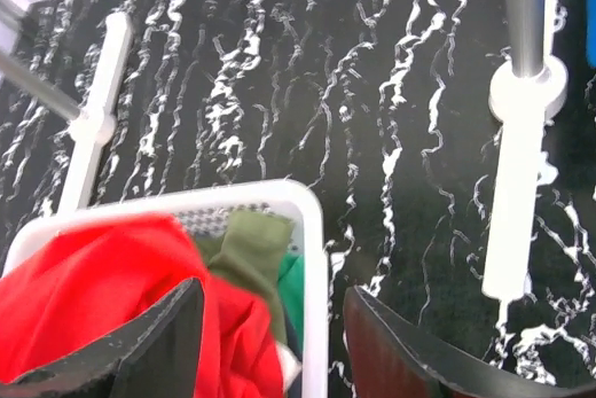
### Report fingertip-to-green garment at pixel (244,257) range.
About 22.1 centimetres

### how much further forward from the fingertips to the basket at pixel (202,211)
About 18.8 centimetres

### Is the basket rightward of where the gripper currently is? True or false?
False

### Along the direction of approach, how far does the red cloth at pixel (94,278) lie ahead of the tips?
About 7.6 centimetres

